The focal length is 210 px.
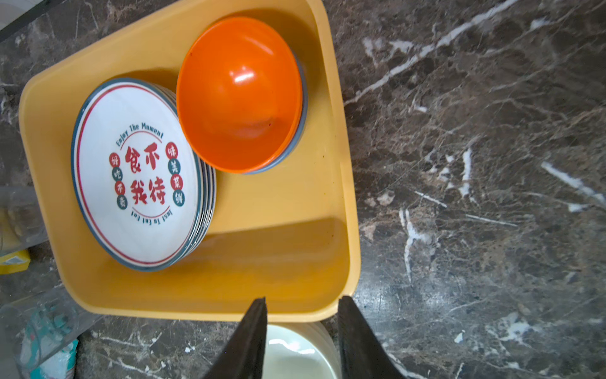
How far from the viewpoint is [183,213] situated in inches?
9.24

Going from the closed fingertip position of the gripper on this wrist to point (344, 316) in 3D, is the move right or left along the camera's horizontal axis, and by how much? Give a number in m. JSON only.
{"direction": "right", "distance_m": 0.017}

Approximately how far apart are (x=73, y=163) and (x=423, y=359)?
0.455 meters

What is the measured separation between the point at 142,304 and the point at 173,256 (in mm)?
59

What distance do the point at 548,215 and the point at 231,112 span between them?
0.959ft

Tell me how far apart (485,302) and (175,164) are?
1.111 feet

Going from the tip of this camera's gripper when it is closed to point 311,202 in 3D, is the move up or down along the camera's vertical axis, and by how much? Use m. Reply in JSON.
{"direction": "up", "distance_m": 0.036}

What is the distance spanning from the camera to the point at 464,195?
192mm

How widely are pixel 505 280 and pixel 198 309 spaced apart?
28.7 cm

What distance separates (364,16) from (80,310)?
49.5cm

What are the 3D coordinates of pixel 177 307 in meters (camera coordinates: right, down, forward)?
(-0.127, 0.113, 0.215)

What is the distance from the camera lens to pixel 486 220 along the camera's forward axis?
191mm

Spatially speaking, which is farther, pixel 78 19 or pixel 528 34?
pixel 78 19

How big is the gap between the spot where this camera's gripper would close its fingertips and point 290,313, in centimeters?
9.1

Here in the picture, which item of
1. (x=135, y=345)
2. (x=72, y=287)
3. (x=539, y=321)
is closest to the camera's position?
(x=539, y=321)

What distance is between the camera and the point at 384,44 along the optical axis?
19.4 cm

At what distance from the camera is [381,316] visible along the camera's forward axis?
228 millimetres

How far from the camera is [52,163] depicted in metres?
0.252

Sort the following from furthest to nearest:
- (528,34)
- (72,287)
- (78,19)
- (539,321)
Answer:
(78,19) → (72,287) → (539,321) → (528,34)

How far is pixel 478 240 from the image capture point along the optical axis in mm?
194

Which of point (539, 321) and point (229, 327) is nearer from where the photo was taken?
point (539, 321)

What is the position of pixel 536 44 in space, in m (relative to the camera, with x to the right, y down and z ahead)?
(0.183, -0.106, 0.166)

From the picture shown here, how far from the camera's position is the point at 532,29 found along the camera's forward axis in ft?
0.544

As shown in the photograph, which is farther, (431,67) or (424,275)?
(424,275)

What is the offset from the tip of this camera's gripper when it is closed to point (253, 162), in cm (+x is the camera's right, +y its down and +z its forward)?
(-4.0, -7.0, 8.1)

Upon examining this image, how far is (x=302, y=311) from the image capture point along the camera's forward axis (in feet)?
0.561

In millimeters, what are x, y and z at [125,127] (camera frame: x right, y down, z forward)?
(-210, -67, 251)
